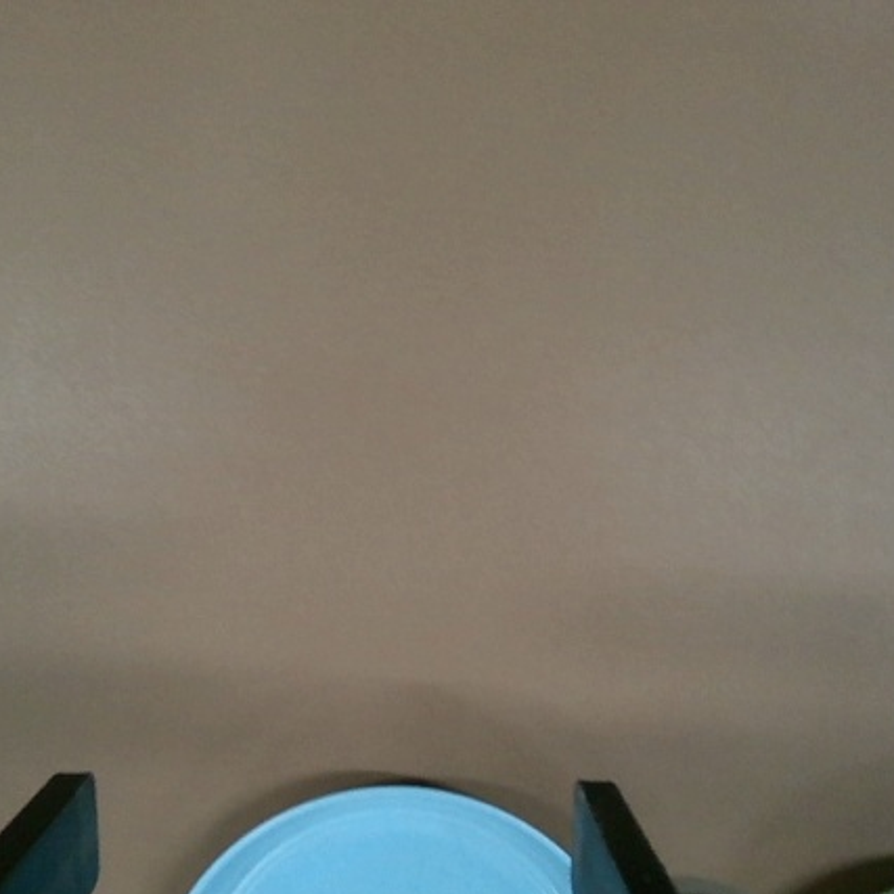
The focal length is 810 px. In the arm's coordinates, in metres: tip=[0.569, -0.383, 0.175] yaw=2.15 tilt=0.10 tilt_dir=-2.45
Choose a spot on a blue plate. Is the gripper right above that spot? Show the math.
Blue plate: at (396, 890)
Spot straight below the gripper: (369, 661)
Error right in the image: about 0.011 m
Error up in the image: about -0.097 m
Image right, in the arm's axes = (cos(yaw), sin(yaw)) = (cos(2.15), sin(2.15)) = (-0.547, 0.837)
Image up, in the arm's axes = (-sin(yaw), cos(yaw)) = (-0.837, -0.547)
Move = error right * image right + error up * image up = 0.011 * (-0.547, 0.837) + (-0.097) * (-0.837, -0.547) = (0.075, 0.062) m
Target = tip + move = (0.569, -0.383) + (0.075, 0.062) = (0.644, -0.321) m
Distance to move = sqrt(0.075^2 + 0.062^2) = 0.097 m
Lined up (within 0.02 m)? 0.097 >= 0.02, so no
